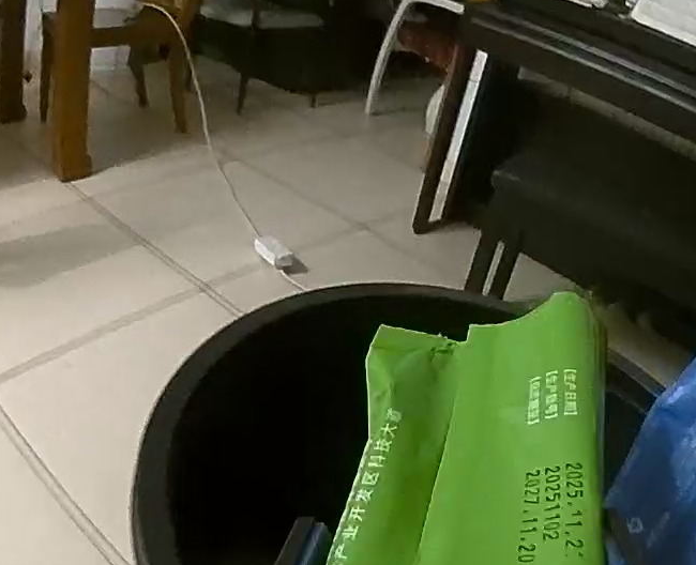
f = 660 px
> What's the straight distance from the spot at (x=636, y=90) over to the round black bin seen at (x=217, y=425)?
Around 1.45 metres
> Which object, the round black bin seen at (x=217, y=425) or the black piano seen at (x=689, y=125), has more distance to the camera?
The black piano
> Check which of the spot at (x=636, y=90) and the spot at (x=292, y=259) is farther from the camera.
The spot at (x=292, y=259)
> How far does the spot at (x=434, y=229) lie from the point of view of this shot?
Around 2.11 metres
